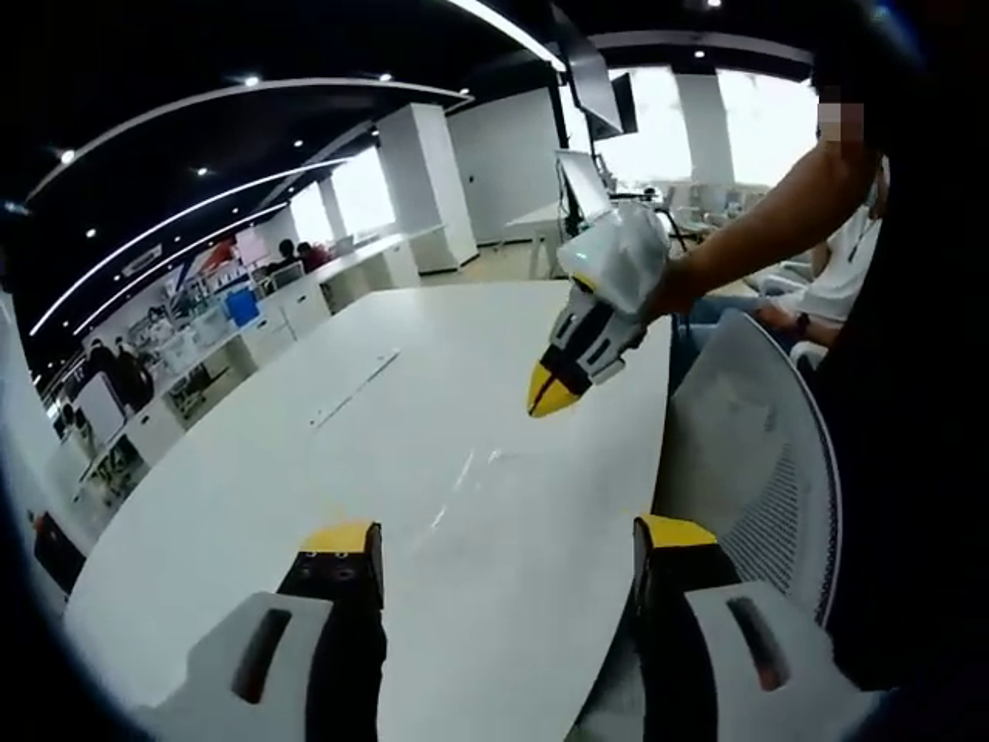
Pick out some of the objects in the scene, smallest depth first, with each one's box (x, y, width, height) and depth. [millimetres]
1. white desk: [65, 281, 604, 461], 323 mm
2. blue box: [226, 289, 34, 39], 1837 mm
3. white cabinet: [241, 312, 54, 56], 2029 mm
4. white cabinet: [281, 281, 50, 59], 2311 mm
5. black monitor: [270, 260, 34, 31], 3104 mm
6. white desk: [304, 233, 116, 81], 3135 mm
7. white cabinet: [383, 241, 37, 47], 3277 mm

